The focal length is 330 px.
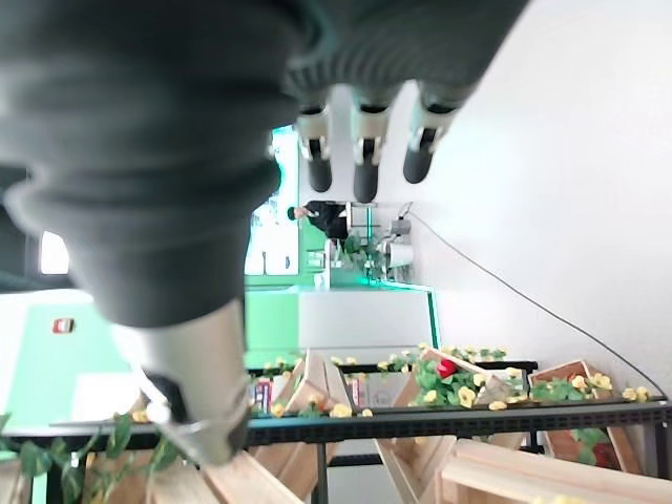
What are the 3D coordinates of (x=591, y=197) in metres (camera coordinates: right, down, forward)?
(0.932, -0.236, 1.128)

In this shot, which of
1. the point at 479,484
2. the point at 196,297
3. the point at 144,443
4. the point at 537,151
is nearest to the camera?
the point at 196,297

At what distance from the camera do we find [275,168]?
0.07 metres

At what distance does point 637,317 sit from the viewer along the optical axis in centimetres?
93.2

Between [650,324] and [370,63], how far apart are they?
1225 millimetres

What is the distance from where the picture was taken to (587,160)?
3.787 feet

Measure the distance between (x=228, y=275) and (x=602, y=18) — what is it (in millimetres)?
1656

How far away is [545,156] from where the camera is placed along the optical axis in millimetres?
1385

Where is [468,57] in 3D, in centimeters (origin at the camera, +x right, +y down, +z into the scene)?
(3.9, -5.5, 8.7)

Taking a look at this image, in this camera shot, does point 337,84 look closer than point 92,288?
No

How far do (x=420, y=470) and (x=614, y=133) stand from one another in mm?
1246

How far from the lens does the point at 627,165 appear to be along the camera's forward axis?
99.4 cm

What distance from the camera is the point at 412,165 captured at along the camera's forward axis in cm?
18.0

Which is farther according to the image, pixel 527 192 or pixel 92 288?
pixel 527 192

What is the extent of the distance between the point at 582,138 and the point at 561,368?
0.82 m

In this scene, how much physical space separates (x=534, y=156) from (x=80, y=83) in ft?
5.82

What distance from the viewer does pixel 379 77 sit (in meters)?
0.09

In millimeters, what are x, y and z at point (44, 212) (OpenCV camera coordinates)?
(-50, -10, 60)

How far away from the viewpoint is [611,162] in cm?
105.1

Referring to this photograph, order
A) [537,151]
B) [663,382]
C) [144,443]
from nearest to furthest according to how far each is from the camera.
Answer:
[144,443] → [663,382] → [537,151]

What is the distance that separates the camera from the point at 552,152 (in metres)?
1.34

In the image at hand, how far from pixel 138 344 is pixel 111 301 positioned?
0.046ft

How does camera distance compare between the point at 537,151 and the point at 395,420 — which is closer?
the point at 395,420
